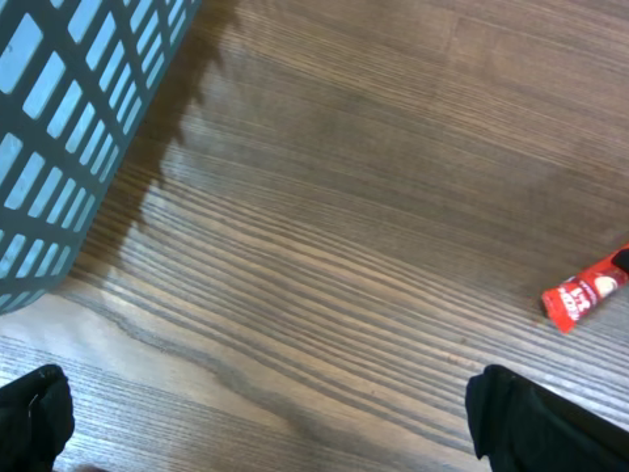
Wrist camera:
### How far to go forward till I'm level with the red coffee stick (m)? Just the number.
0.201

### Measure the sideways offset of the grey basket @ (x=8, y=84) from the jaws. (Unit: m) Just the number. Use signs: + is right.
-0.095

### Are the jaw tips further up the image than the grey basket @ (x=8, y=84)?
no

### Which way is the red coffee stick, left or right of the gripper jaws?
right

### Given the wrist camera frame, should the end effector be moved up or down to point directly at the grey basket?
up

